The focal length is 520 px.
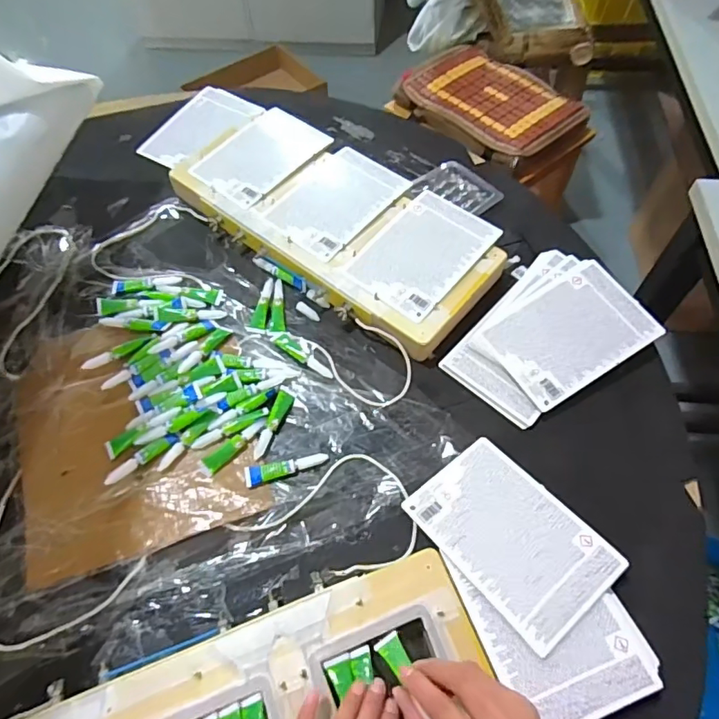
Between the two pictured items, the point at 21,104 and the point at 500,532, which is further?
the point at 21,104

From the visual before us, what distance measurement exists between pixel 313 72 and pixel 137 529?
2.246 m

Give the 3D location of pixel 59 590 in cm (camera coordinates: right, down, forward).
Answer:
(-27.1, 20.9, 47.1)

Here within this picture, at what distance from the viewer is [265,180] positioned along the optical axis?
67.9cm

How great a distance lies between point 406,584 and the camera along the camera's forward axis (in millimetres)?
440

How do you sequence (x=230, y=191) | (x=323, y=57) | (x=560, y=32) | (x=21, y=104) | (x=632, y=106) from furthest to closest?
(x=323, y=57)
(x=632, y=106)
(x=560, y=32)
(x=230, y=191)
(x=21, y=104)

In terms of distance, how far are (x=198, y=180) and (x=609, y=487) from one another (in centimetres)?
59.8

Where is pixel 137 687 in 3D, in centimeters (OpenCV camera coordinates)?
(-17.3, 25.5, 40.5)

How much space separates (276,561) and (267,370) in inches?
7.73

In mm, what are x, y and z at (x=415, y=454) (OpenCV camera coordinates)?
(58, 97, 532)

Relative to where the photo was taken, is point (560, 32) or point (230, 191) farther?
point (560, 32)

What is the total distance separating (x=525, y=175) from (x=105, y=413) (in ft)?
2.745

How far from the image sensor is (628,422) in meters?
0.530

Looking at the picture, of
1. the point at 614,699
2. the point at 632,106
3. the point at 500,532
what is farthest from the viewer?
the point at 632,106

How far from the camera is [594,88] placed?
6.876 feet

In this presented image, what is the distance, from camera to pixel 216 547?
0.485 metres

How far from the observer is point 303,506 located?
0.506m

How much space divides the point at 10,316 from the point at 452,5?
113.9cm

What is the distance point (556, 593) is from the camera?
43.9 centimetres

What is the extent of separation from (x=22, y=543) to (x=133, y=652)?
0.150 m

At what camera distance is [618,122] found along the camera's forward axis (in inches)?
81.50

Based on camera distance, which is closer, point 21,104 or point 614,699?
point 614,699

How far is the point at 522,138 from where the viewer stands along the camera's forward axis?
3.246ft
